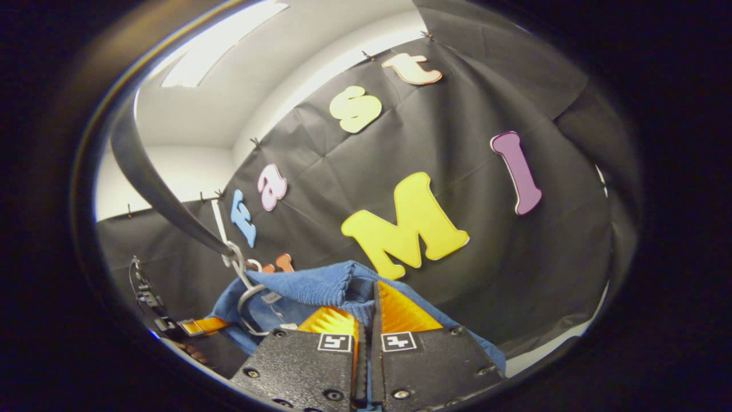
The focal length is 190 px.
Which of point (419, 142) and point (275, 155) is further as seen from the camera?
point (275, 155)

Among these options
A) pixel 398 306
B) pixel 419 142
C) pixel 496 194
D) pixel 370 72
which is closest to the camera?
pixel 398 306

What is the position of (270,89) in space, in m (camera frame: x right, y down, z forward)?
(-1.239, -1.755, 1.592)

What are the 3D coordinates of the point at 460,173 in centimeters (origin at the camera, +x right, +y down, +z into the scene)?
(26.8, -12.2, 47.5)

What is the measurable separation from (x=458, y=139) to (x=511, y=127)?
20.8cm

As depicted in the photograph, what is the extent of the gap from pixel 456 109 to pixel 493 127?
0.141m

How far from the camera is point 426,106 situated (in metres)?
0.510

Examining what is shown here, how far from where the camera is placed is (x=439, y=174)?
0.498 meters

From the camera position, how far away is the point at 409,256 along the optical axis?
53.0 centimetres

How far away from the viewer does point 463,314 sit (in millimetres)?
463

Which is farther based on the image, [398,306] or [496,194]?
[496,194]

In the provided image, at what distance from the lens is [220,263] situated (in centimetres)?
69.2

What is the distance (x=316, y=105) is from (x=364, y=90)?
0.836 ft

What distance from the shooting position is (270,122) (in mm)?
1589

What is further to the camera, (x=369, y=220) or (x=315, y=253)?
(x=315, y=253)

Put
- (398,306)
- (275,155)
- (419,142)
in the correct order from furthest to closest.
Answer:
(275,155)
(419,142)
(398,306)

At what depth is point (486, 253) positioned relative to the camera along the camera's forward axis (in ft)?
1.454

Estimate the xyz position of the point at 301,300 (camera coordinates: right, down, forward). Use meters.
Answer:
(-0.048, 0.074, 0.114)

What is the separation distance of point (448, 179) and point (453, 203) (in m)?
0.080

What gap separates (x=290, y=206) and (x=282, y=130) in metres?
0.470

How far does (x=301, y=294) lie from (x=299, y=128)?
860mm

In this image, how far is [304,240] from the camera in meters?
0.709

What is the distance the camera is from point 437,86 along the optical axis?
48.8 centimetres
